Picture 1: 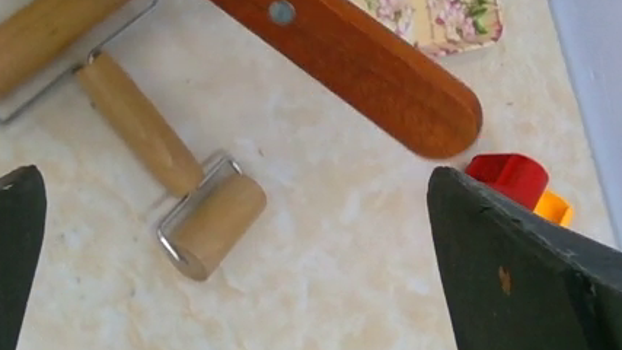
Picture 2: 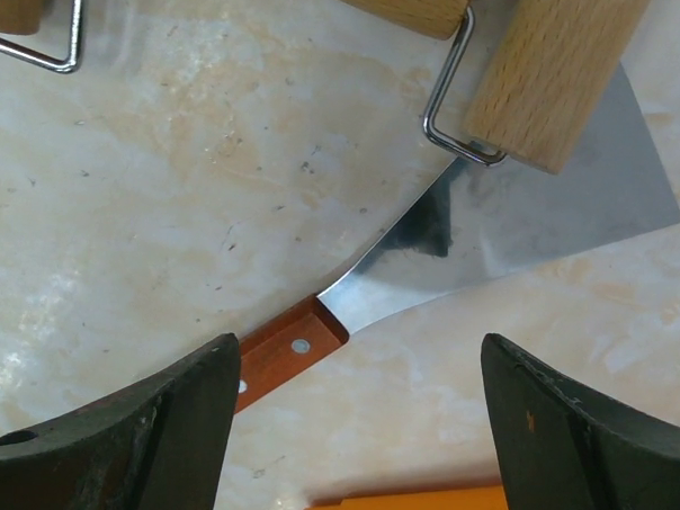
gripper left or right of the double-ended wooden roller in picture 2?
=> left
